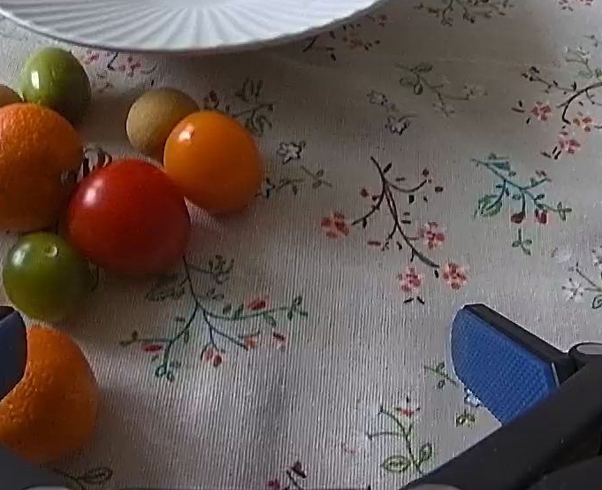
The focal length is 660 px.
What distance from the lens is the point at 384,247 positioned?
0.22 meters

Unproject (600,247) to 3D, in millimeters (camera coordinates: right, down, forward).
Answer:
(111, 4, 227)

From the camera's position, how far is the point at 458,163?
239 mm

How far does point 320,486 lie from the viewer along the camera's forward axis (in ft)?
0.57

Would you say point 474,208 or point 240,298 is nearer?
point 240,298

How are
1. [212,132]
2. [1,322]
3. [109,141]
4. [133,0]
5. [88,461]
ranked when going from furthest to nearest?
1. [133,0]
2. [109,141]
3. [212,132]
4. [88,461]
5. [1,322]

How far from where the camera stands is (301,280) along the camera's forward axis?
0.21 metres

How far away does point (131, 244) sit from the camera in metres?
0.19

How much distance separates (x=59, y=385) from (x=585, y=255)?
18.0 cm

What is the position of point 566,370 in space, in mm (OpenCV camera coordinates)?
(41, 20, 96)

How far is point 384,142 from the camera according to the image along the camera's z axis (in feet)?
0.79

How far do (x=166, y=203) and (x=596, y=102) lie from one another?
19.9cm

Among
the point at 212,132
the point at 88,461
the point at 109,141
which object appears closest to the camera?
the point at 88,461

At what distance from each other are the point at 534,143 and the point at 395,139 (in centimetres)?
6.1

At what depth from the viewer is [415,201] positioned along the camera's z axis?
0.759 ft

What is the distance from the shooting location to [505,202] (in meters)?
0.23

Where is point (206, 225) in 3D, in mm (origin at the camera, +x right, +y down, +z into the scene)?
(-31, -6, 213)

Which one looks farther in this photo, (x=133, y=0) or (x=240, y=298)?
(x=133, y=0)

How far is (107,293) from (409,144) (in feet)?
0.40

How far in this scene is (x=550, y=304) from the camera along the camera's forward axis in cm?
21.2

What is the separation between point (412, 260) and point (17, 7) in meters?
0.16

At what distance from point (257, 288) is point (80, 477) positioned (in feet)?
0.26

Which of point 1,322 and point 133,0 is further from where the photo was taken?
point 133,0
